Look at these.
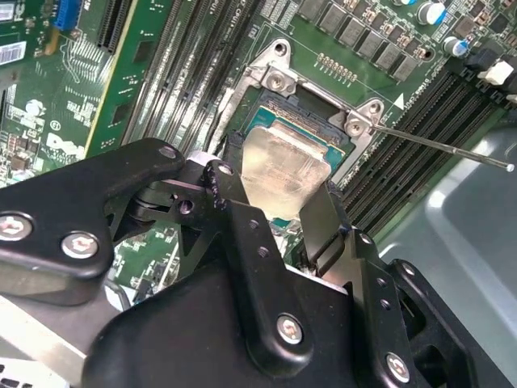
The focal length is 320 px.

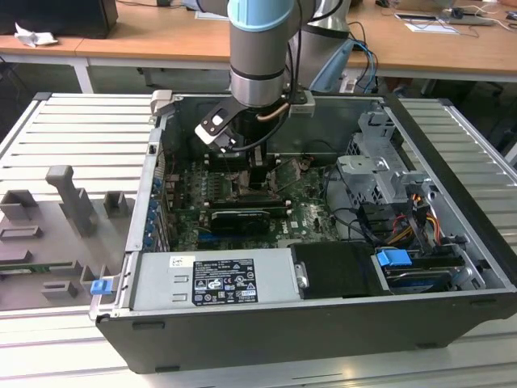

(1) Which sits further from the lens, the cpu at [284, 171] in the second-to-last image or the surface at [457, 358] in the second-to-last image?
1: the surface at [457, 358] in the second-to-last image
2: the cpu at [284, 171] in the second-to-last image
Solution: 2
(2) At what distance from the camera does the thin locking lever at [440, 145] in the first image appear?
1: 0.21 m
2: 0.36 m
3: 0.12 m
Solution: 3
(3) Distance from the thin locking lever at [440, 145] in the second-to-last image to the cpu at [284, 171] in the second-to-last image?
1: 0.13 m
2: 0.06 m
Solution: 2
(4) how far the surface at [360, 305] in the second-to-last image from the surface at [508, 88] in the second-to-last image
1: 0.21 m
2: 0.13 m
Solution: 2
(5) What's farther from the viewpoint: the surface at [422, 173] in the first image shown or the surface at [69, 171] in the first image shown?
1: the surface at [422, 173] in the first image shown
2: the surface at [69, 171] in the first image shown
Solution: 1
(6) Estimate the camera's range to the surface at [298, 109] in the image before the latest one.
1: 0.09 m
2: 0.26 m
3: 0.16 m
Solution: 3
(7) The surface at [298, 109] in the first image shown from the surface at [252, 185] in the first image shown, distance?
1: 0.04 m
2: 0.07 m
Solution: 1
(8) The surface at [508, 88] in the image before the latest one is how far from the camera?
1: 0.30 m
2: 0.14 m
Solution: 2
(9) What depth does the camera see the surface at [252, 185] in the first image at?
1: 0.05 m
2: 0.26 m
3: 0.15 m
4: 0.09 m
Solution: 3
